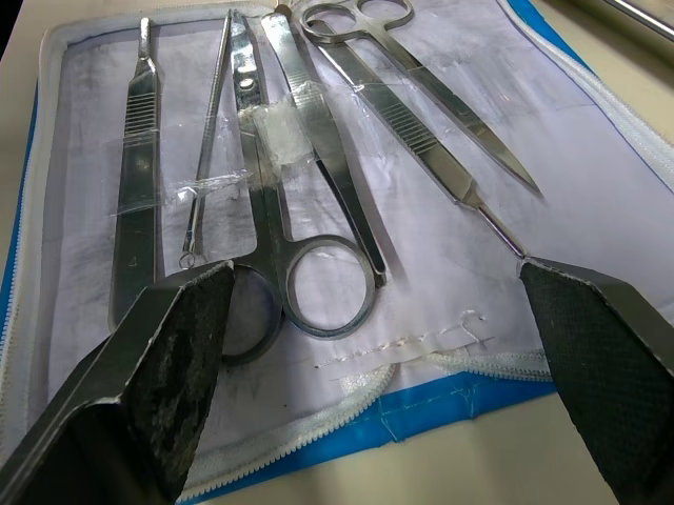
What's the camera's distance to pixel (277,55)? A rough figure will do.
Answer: 14 cm
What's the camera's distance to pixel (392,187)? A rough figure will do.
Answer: 11 cm
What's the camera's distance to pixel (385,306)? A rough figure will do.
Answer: 9 cm
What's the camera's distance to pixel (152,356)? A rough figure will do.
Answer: 6 cm
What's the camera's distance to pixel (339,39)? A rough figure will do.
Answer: 14 cm
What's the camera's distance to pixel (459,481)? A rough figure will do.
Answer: 8 cm
